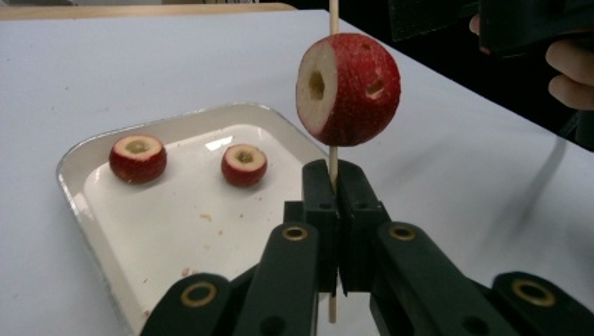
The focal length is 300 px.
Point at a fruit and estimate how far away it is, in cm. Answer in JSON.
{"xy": [349, 73], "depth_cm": 6.7}
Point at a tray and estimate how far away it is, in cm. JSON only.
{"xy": [171, 227], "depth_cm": 16.8}
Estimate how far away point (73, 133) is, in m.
0.206
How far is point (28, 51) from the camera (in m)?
0.265
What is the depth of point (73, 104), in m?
0.228
